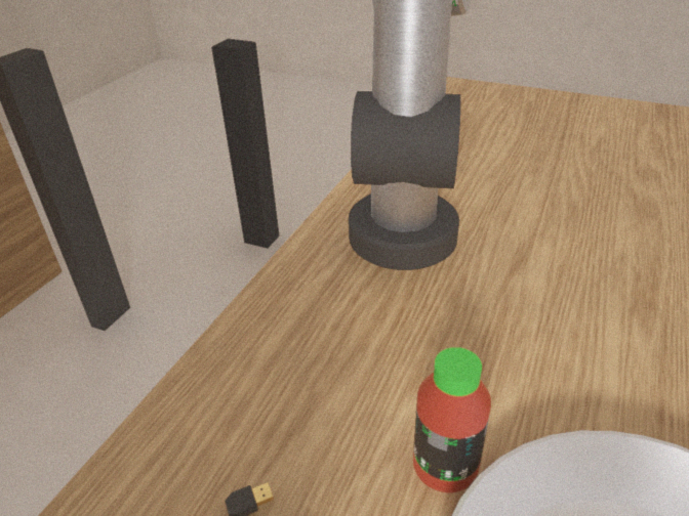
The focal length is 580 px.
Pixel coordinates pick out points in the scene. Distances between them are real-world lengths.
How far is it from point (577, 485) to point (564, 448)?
0.096ft

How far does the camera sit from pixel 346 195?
2.457ft

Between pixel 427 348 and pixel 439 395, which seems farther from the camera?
pixel 427 348

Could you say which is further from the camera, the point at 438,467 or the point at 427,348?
the point at 427,348

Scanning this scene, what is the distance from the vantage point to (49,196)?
1468mm

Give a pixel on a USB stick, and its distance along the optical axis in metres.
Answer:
(247, 500), 0.402 metres

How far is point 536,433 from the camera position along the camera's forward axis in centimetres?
44.6

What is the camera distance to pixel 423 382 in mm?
389

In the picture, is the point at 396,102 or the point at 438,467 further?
the point at 396,102

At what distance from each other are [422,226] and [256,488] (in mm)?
320

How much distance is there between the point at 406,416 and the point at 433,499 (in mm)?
74

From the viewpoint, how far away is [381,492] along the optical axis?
411mm

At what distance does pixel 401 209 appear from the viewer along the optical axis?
598mm

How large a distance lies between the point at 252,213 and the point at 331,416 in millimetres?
1575

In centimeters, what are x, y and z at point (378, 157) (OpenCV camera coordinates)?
(3.3, -9.7, 55.4)

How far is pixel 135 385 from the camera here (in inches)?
61.89

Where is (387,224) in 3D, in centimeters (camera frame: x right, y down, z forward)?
(4.6, -3.6, 61.6)

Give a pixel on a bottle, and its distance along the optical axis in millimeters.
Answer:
[451, 422], 365 millimeters

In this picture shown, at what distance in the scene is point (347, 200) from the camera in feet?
2.422
